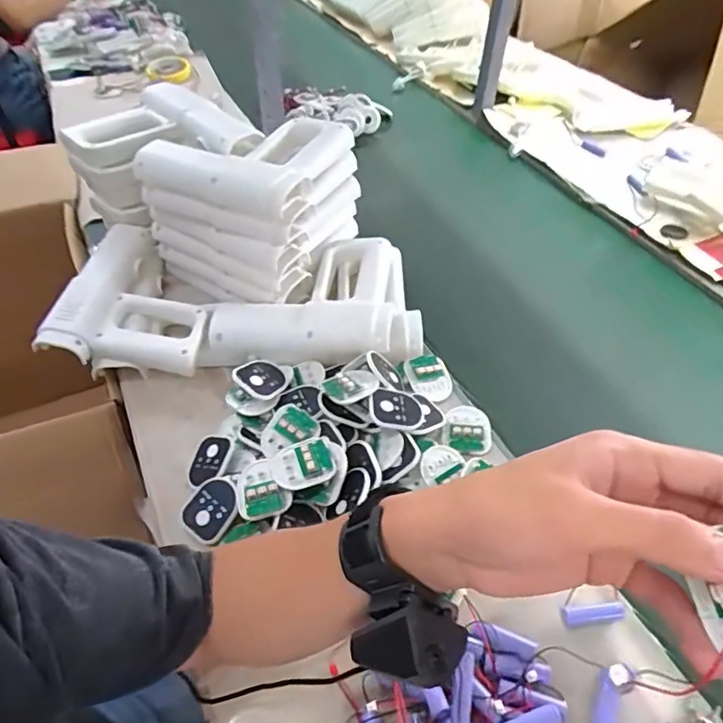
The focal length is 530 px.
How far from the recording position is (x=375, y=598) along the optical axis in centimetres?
28.3

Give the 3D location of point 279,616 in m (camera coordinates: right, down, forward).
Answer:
(-0.056, 0.173, 0.362)

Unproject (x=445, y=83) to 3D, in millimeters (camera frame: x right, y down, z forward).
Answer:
(182, -605, 1161)

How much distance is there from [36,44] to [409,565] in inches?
65.26

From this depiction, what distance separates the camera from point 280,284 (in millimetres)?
631

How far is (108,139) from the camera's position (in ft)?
2.22

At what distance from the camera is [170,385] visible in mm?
625

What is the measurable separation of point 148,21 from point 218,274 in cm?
108.8

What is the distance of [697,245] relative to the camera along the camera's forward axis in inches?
31.45

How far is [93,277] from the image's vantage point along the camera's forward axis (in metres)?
0.65

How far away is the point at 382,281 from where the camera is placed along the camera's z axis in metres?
0.65

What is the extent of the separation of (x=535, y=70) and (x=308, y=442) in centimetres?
106.6

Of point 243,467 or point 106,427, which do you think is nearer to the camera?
point 243,467

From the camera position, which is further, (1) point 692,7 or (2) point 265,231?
(1) point 692,7

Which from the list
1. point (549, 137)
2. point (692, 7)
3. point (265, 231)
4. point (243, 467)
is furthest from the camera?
point (692, 7)

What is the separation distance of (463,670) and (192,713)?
0.31 m

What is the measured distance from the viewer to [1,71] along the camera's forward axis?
153.6cm

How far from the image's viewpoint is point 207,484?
1.676ft

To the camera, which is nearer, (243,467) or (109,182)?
(243,467)

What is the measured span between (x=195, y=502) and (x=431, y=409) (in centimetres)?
25.6

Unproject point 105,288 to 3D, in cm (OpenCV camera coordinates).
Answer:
(-30.6, -8.7, 63.7)

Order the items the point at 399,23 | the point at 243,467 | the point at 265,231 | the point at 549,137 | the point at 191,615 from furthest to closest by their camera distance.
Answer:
the point at 399,23
the point at 549,137
the point at 265,231
the point at 243,467
the point at 191,615

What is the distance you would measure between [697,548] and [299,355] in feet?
1.53
